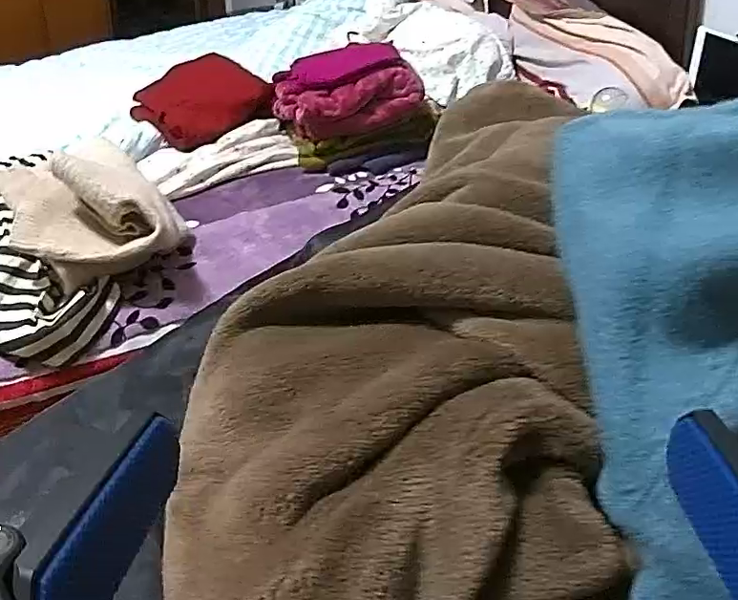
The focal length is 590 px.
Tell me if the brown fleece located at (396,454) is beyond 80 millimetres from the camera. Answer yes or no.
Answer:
Yes
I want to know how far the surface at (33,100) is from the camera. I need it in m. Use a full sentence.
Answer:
The z-distance from the camera to the surface at (33,100) is 1.252 metres.
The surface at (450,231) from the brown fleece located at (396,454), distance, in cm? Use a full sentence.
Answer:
From the surface at (450,231) to the brown fleece located at (396,454) it is 11.7 centimetres.
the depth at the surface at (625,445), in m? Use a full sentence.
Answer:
Seen from the camera, the surface at (625,445) lies at a depth of 0.166 metres.
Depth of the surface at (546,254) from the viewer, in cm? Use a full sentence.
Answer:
The surface at (546,254) is at a depth of 25.9 centimetres.
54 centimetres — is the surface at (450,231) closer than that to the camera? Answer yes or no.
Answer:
Yes
